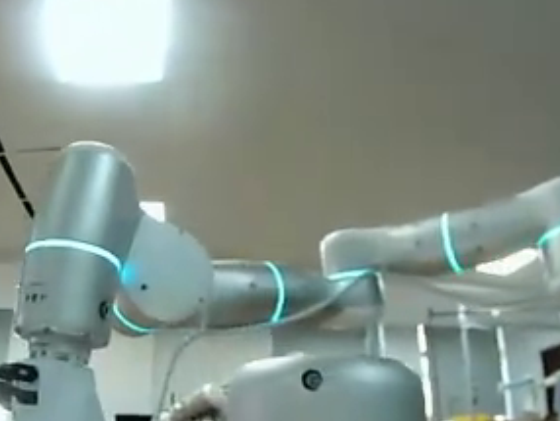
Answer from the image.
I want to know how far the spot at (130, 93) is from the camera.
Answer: About 2.16 metres.
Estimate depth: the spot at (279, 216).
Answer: Maybe 3.39 metres.
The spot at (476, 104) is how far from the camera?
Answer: Around 2.23 metres.
